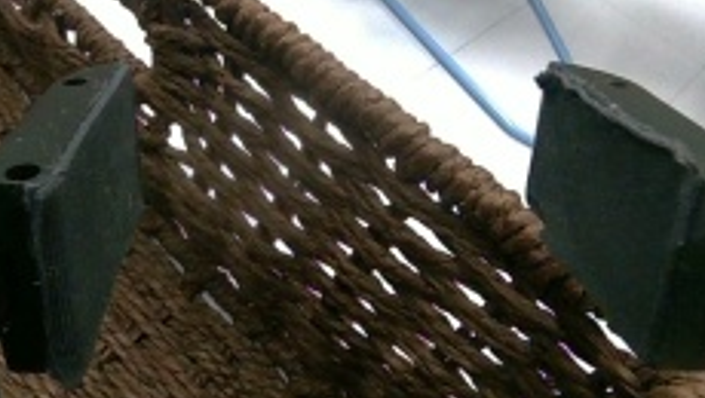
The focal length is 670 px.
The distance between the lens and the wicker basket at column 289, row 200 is 6.7 inches.
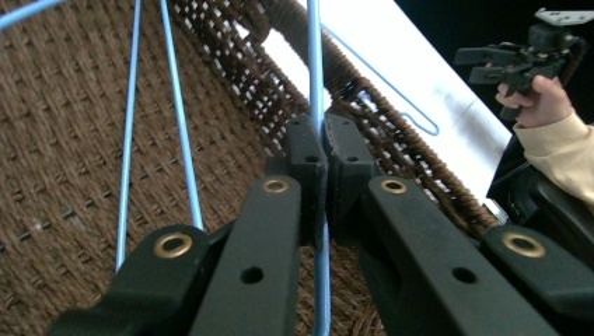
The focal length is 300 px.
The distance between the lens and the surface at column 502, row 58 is 19.0 inches.
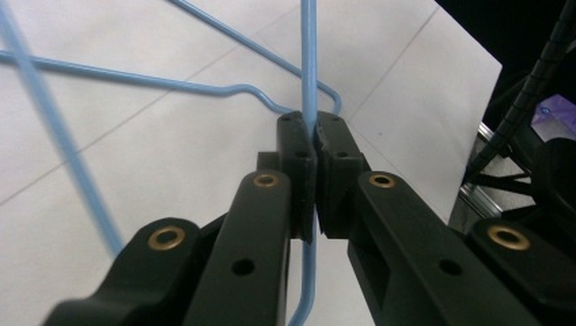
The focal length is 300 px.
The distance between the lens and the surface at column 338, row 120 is 4.5 inches.
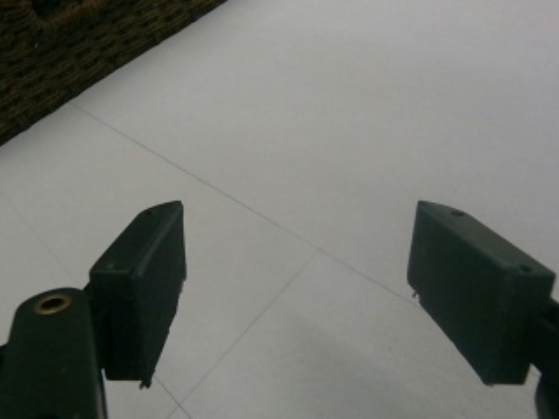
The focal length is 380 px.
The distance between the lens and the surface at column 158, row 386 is 6.2 inches.
